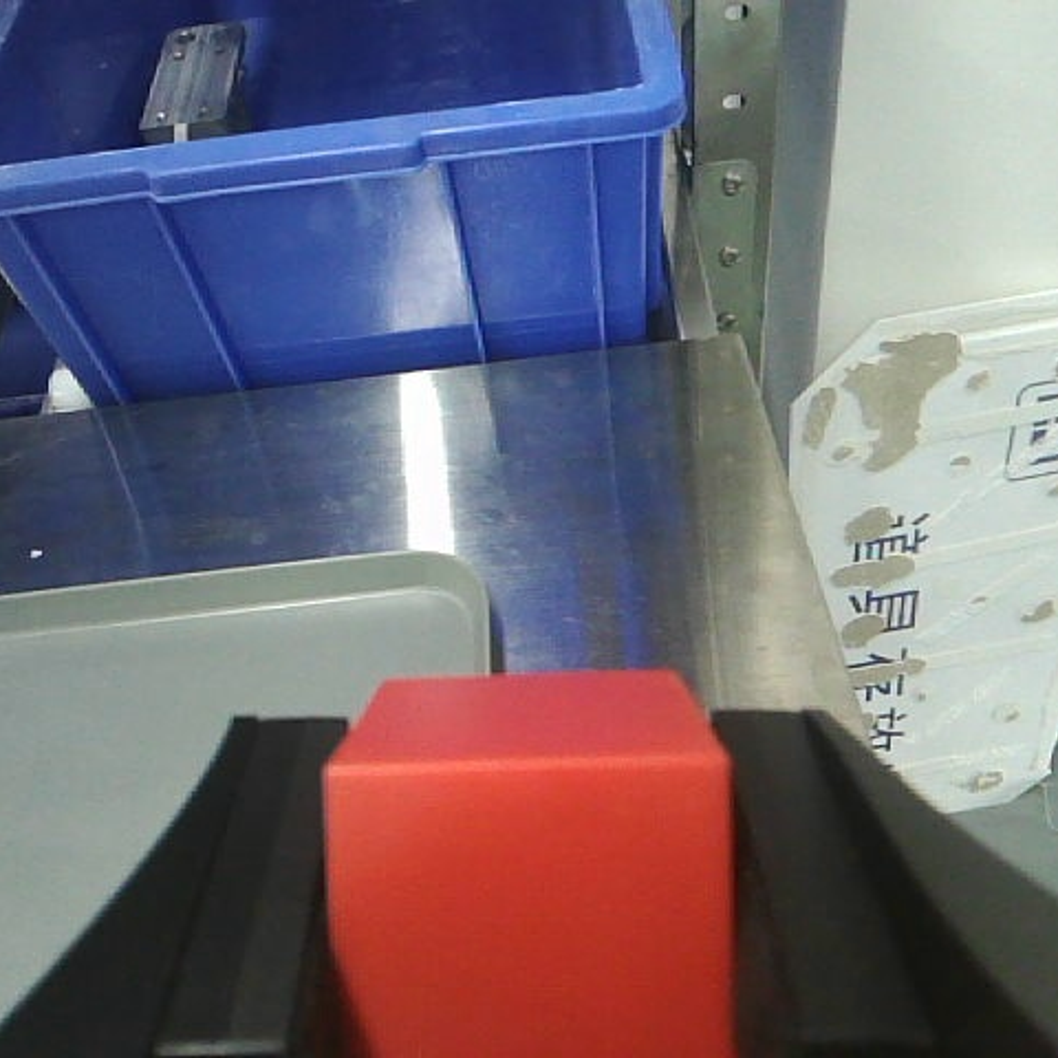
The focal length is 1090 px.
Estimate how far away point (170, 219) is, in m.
0.50
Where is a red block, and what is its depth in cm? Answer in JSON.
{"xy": [530, 827], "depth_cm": 9.1}
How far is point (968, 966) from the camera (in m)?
0.07
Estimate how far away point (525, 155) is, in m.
0.48
